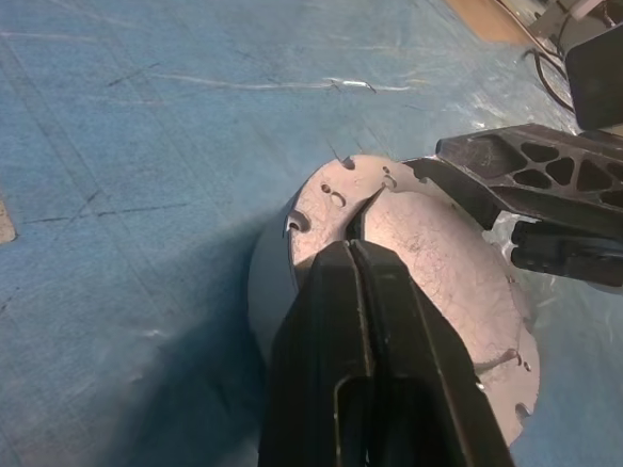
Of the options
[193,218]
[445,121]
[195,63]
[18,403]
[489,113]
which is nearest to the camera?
[18,403]

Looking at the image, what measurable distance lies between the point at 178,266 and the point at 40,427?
5.0cm

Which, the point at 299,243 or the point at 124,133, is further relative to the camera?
the point at 124,133

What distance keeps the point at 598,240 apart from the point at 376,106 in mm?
142

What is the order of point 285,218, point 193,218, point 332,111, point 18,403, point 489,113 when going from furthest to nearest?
point 489,113
point 332,111
point 193,218
point 285,218
point 18,403

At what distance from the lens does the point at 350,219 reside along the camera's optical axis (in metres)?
0.116

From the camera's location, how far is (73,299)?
0.097 meters

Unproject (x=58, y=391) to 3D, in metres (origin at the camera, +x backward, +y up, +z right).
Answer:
(-0.086, -0.033, -0.053)

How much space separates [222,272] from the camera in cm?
12.6

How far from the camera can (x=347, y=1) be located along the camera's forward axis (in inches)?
12.21

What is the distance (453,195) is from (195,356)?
0.309 ft

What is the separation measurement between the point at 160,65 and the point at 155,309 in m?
0.099

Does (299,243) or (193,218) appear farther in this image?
(193,218)

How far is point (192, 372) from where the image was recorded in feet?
0.346

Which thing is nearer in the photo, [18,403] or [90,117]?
[18,403]

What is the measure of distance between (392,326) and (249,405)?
0.199 feet

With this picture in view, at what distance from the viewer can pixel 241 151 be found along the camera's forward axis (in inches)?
6.25

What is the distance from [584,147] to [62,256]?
0.148 metres

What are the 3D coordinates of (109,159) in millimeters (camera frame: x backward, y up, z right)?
(-123, 22, -60)

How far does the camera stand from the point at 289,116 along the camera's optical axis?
0.622ft

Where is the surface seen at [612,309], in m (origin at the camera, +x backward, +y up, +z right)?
(-0.297, -0.054, 0.213)

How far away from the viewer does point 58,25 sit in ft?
0.455

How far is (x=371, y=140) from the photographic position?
221 mm
